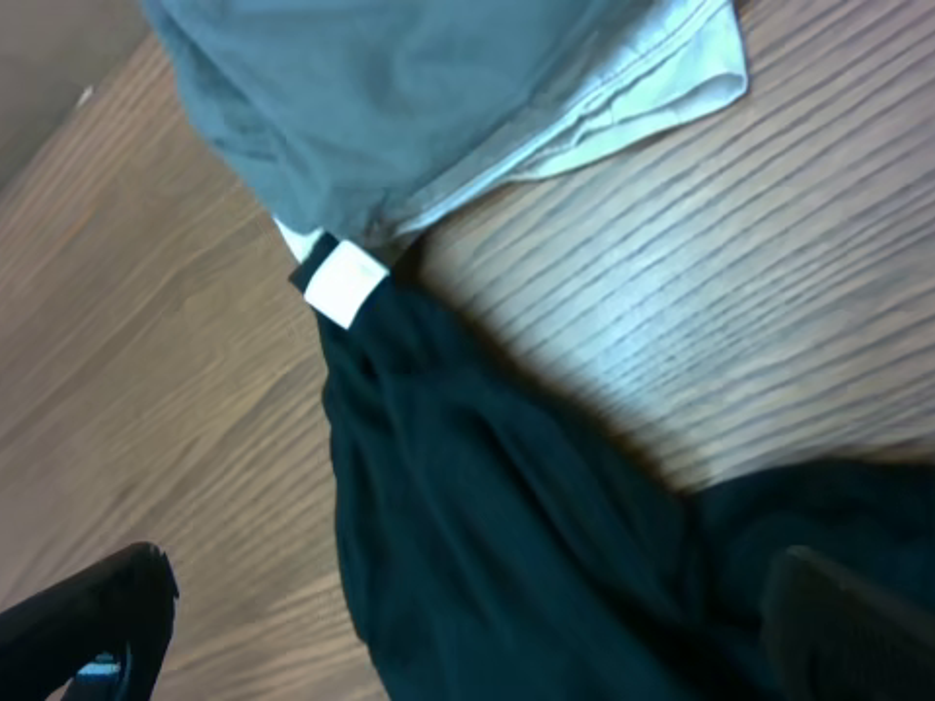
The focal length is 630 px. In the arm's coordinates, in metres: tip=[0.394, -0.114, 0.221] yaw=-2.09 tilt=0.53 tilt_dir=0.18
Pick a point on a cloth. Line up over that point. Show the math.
Cloth: at (554, 583)
Spot straight below the gripper: (637, 407)
Offset right in the image ≈ -0.033 m
Offset up in the image ≈ -0.080 m
Image right, in the arm's axes = (cos(yaw), sin(yaw)) = (cos(-2.09), sin(-2.09)) = (-0.496, -0.868)
Image up, in the arm's axes = (-sin(yaw), cos(yaw)) = (0.868, -0.496)
Move = offset right × image right + offset up × image up = -0.033 × (-0.496, -0.868) + (-0.080) × (0.868, -0.496) = (-0.053, 0.068) m
Target = tip + move = (0.394, -0.114) + (-0.053, 0.068) = (0.341, -0.046) m
Distance to move = √((-0.053)² + 0.068²) = 0.086 m
Already lined up (within 0.02 m)? 0.086 ≥ 0.02, so no
